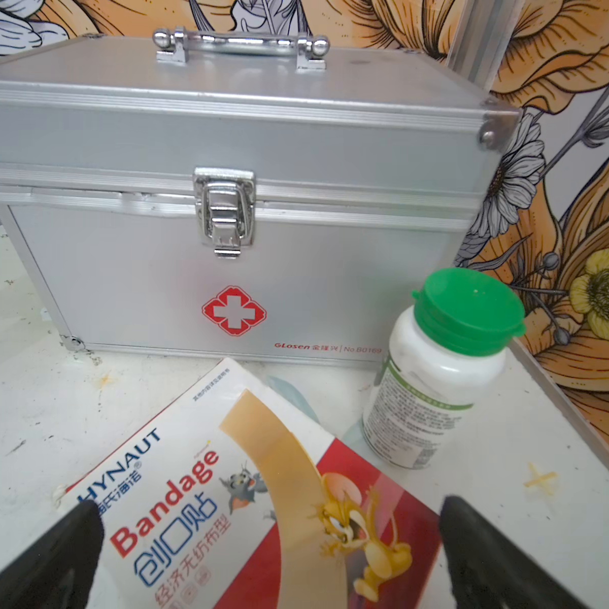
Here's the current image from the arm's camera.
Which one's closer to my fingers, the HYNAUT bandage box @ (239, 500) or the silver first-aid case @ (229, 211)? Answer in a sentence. Closest is the HYNAUT bandage box.
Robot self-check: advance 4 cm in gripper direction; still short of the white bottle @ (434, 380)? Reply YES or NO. YES
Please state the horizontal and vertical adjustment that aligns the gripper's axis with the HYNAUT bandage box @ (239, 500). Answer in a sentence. Go 1.4 cm to the left and 4.3 cm down.
